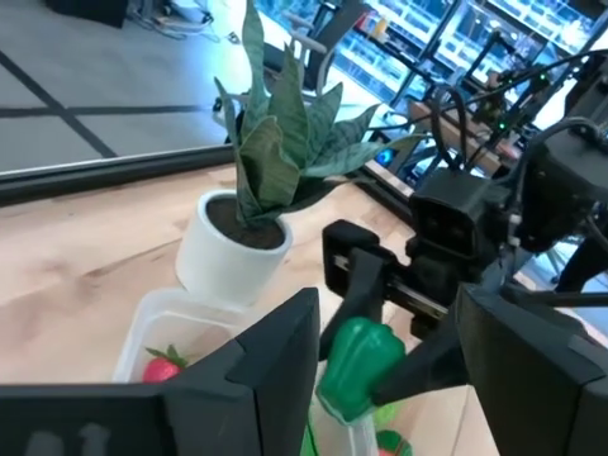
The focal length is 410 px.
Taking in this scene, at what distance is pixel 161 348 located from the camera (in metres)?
0.300

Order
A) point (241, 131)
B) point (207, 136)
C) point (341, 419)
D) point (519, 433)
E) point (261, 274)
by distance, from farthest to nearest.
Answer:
point (207, 136)
point (261, 274)
point (241, 131)
point (341, 419)
point (519, 433)

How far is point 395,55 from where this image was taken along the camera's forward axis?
392.2 centimetres

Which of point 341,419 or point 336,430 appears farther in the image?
point 336,430

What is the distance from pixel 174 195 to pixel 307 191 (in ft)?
0.715

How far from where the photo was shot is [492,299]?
0.297 feet

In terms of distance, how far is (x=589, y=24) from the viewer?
3377 mm

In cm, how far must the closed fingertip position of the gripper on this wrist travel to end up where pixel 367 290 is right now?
15.8

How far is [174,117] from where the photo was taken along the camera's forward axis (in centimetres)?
250.9

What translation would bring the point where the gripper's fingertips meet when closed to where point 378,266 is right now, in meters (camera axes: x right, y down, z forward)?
(0.028, 0.006, 0.165)

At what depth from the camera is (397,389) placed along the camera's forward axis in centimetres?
20.7

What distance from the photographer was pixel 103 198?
0.443 metres

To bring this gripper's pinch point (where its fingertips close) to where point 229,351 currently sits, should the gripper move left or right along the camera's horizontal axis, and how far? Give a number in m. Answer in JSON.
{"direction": "left", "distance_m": 0.034}

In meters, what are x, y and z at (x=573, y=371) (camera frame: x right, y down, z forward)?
(0.040, 0.022, 0.057)

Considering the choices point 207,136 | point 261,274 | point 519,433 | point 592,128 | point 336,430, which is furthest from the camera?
point 207,136

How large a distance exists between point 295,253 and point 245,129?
0.213 metres

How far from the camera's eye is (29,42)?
7.923 ft

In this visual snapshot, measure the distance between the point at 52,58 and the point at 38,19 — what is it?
519mm

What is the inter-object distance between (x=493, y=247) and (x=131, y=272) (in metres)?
0.306

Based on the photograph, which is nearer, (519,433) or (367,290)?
(519,433)

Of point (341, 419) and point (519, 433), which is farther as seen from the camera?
point (341, 419)

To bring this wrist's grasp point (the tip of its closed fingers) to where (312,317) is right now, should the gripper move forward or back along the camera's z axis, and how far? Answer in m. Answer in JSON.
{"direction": "back", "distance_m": 0.018}

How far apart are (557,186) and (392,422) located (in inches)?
10.28

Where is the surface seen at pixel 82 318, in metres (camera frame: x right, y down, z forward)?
(-0.166, 0.069, 0.328)

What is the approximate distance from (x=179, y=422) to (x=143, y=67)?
318.5cm

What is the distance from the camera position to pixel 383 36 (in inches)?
154.20

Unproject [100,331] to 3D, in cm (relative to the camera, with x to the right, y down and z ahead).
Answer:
(-15.3, 7.8, 32.7)
